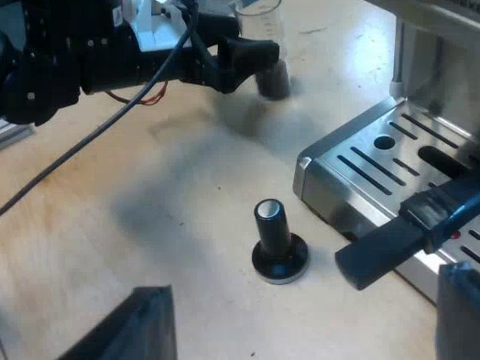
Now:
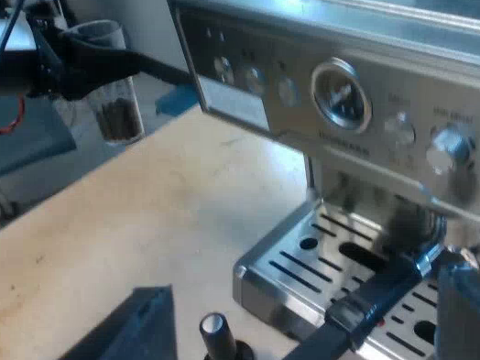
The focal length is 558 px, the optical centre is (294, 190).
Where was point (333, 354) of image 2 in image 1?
[405, 251]
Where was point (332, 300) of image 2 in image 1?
[403, 205]
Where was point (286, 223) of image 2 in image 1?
[361, 119]
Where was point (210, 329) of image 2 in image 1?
[265, 214]
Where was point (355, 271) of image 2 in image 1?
[433, 178]
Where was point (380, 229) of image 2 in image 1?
[469, 137]
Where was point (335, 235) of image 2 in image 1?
[416, 138]
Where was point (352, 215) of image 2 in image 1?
[438, 119]
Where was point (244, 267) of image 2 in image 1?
[309, 159]
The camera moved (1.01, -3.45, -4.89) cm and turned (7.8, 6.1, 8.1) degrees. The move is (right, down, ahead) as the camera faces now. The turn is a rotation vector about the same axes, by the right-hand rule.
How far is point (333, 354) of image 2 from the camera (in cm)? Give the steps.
In image 1: (405, 251)
Lens distortion: small
With the camera's turn undone = (405, 251) rotated by (-7.8, -6.1, -8.1) degrees = (359, 315)
Shift in y = 315 - 354 = -39 px
Pixels from centre = 315 - 190 = 125 px
Depth = (focal length * move down - pixels from centre * move ahead) / shift = (558 * (-3.45) - 125 * (-4.89)) / (-39) = (-1925.1 - (-611.25)) / (-39) = -1313.85 / (-39) = 33.7 cm
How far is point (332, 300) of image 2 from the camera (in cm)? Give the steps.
In image 1: (403, 205)
Lens distortion: small
With the camera's turn undone = (403, 205) rotated by (-7.8, -6.1, -8.1) degrees = (350, 269)
Shift in y = 269 - 300 = -31 px
Pixels from centre = 269 - 190 = 79 px
Depth = (focal length * move down - pixels from centre * move ahead) / shift = (558 * (-3.45) - 79 * (-4.89)) / (-31) = (-1925.1 - (-386.31)) / (-31) = -1538.79 / (-31) = 49.6 cm
